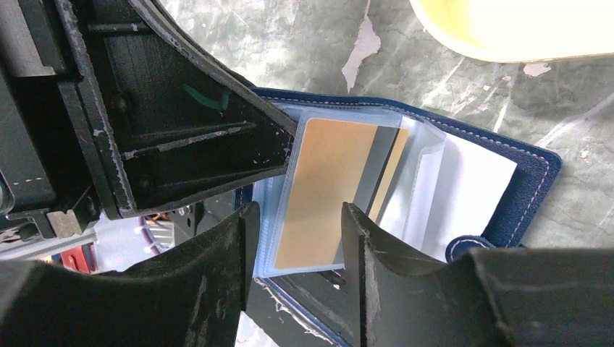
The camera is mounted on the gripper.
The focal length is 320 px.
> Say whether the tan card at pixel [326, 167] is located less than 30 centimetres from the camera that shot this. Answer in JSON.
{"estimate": true}
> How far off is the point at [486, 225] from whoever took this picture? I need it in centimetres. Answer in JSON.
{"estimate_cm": 14.7}
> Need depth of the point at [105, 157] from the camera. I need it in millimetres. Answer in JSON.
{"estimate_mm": 100}
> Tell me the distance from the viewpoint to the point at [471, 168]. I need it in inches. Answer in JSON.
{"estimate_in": 5.8}
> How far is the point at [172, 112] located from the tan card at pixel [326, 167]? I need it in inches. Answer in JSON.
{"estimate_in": 2.7}
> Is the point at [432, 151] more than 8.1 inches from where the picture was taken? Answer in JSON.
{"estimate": false}
